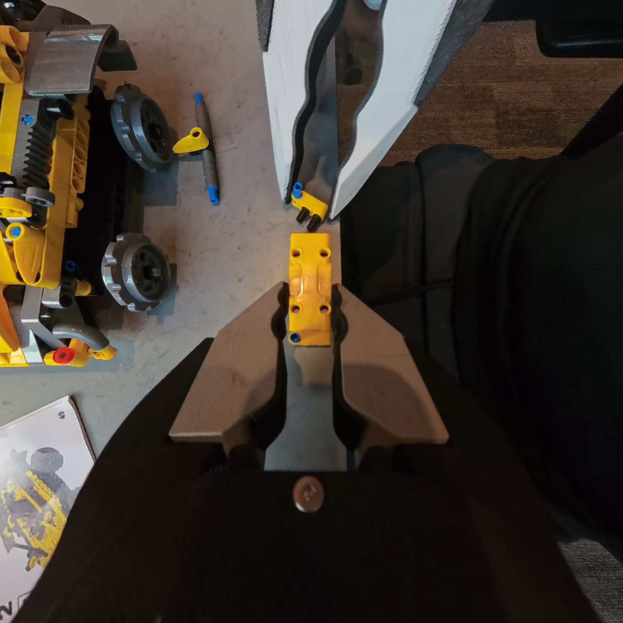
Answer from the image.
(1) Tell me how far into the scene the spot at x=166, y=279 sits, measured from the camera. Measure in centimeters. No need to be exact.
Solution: 15 cm.
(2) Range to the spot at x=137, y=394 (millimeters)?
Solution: 148 mm.
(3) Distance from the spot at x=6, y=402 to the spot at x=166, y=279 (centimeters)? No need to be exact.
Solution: 11 cm.
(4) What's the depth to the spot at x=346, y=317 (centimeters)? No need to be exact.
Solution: 10 cm.
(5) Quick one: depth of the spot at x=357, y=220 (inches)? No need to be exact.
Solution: 11 in.
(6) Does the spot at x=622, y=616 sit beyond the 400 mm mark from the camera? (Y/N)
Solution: Y.
